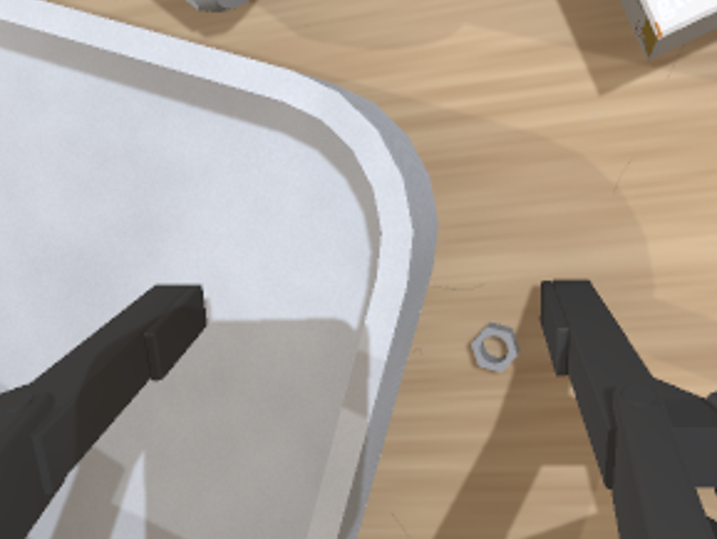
If you measured from the camera, would the point at 301,316 or the tray @ 1,244 be closer?
The point at 301,316
If you measured from the camera, would the nut @ 489,358 or the point at 182,433 be closer?
The nut @ 489,358
If you measured from the camera, would the point at 298,3 or the point at 187,396 be closer?
The point at 298,3
If you measured from the camera, would the point at 256,40 or the point at 48,237 be closer?
The point at 256,40
What's the z-distance of the point at 227,239 from the camera?
~17 centimeters
Distance of the tray @ 1,244 relative to the point at 182,433?
~7 centimeters
Find the distance between the point at 301,316 and the nut @ 489,358.
~5 centimeters
